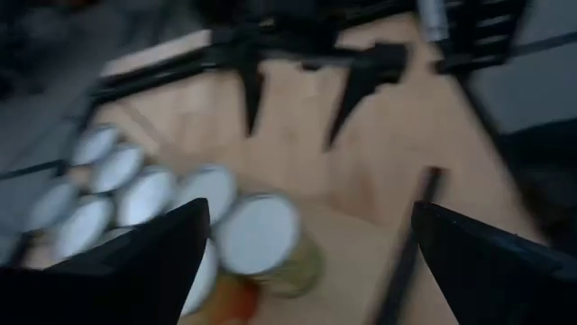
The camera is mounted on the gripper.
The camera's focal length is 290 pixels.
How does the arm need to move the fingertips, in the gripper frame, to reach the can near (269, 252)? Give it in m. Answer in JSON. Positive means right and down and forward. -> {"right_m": -0.026, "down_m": 0.076, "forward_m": 0.081}
